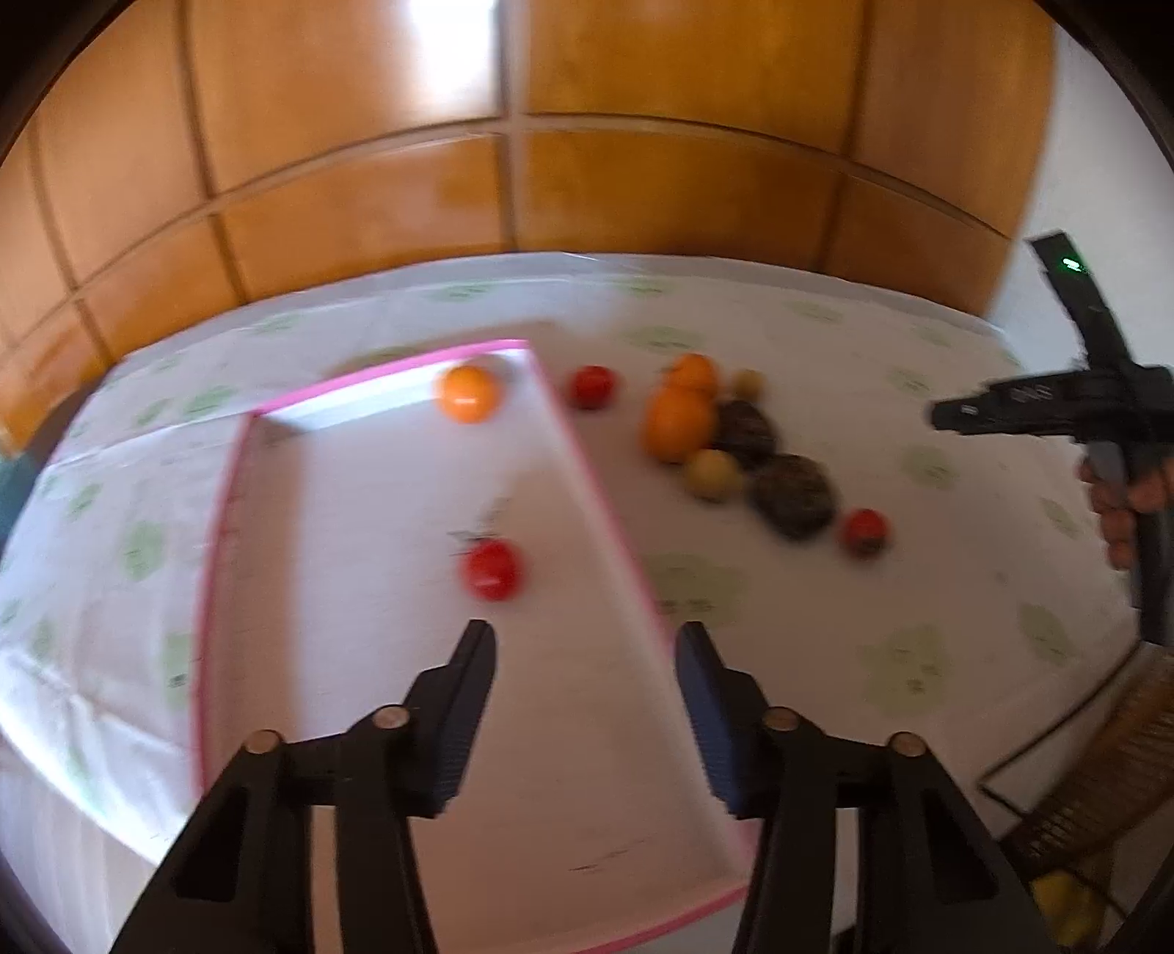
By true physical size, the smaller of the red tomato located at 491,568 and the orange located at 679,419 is the red tomato.
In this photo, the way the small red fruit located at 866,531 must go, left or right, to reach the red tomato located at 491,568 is left.
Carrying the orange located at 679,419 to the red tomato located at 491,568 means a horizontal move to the left in the frame.
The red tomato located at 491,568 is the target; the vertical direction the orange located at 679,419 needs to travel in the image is down.
